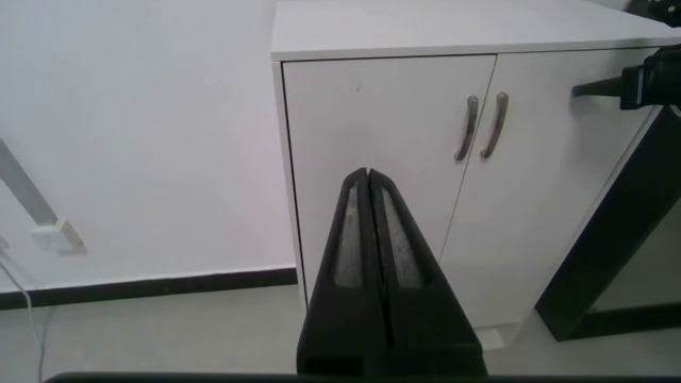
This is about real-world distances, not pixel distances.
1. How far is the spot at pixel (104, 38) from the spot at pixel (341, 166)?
44.3 cm
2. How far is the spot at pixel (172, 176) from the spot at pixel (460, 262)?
57.8 cm
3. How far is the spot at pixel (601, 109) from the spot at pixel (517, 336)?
65.1 cm
